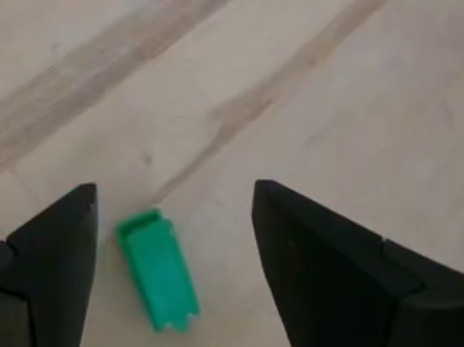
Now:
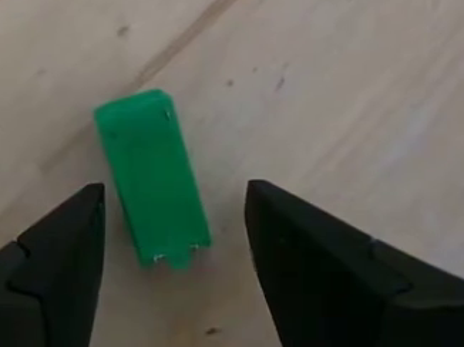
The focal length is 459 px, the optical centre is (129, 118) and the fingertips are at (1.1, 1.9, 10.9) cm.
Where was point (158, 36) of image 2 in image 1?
[172, 166]
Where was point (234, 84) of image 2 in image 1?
[222, 204]
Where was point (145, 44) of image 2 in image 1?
[163, 171]
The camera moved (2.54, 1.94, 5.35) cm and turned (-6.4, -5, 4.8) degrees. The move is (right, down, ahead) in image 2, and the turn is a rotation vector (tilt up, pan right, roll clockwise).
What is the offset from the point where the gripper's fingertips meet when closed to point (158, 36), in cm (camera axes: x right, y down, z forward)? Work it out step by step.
Match in image 1: (172, 166)
Lens distortion: small
Corrected for the turn = (172, 166) rotated by (6.4, 5, -4.8) degrees = (214, 109)
Disparity in y = 109 − 36 = 73 px
Pixels from centre = 109 − 118 = -9 px
Depth = (focal length × move down − pixels from centre × move ahead) ÷ disparity = (459 × 1.94 − (-9) × 5.35) ÷ 73 = (890.46 − (-48.15)) ÷ 73 = 938.61 ÷ 73 = 12.9 cm
Right of the camera = (x − centre x) × depth ÷ focal length = (158 − 129) × 12.9 ÷ 459 = 0.8 cm
Down from the camera = (y − centre y) × depth ÷ focal length = (36 − 118) × 12.9 ÷ 459 = -2.3 cm
Offset = (right, down, depth) − fingertips = (0.8, -2.3, 12.9) − (1.1, 1.9, 10.9) = (-0.3, -4.2, 2.0) cm
Would closing now pinch that exact spot? no
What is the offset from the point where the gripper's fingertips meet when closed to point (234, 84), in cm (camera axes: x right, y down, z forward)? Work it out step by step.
Match in image 1: (222, 204)
Lens distortion: small
Corrected for the turn = (222, 204) rotated by (6.4, 5, -4.8) degrees = (268, 143)
Disparity in y = 143 − 84 = 59 px
Pixels from centre = 143 − 118 = 25 px
Depth = (focal length × move down − pixels from centre × move ahead) ÷ disparity = (459 × 1.94 − 25 × 5.35) ÷ 59 = (890.46 − 133.75) ÷ 59 = 756.71 ÷ 59 = 12.8 cm
Right of the camera = (x − centre x) × depth ÷ focal length = (234 − 129) × 12.8 ÷ 459 = 2.9 cm
Down from the camera = (y − centre y) × depth ÷ focal length = (84 − 118) × 12.8 ÷ 459 = -0.9 cm
Offset = (right, down, depth) − fingertips = (2.9, -0.9, 12.8) − (1.1, 1.9, 10.9) = (1.8, -2.8, 1.9) cm
Would closing now pinch that exact spot? no
